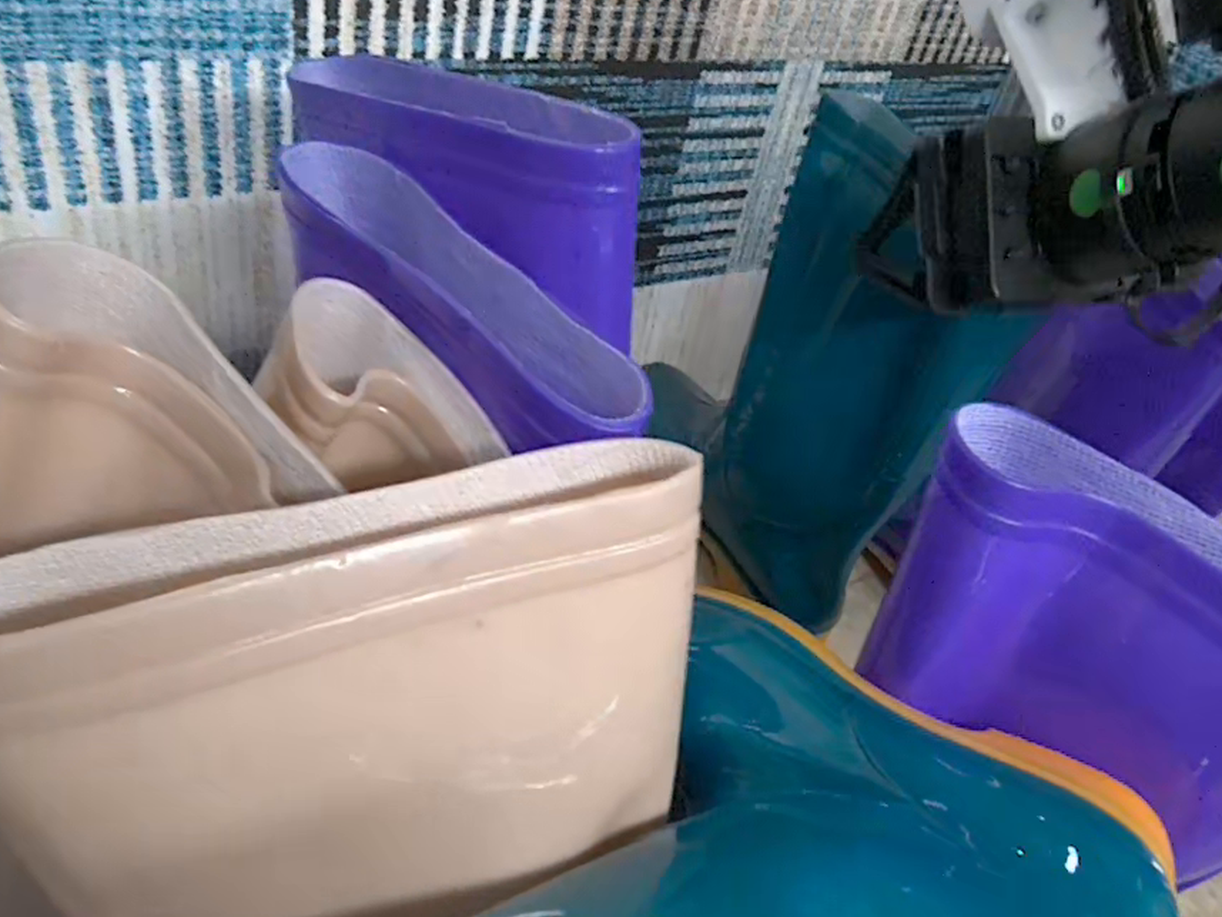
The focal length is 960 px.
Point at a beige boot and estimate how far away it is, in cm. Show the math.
Position in the image: (301, 722)
Endpoints: (3, 825), (690, 596)
Span in pixels = sqrt((690 - 3)^2 + (825 - 596)^2) = 724 px
Real span ≈ 15.2 cm
Depth = focal length * real span / span in pixels = 960 * 15.2 / 724 = 20.2 cm
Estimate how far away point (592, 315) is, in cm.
33.1
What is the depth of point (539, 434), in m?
0.277
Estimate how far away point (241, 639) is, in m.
0.186
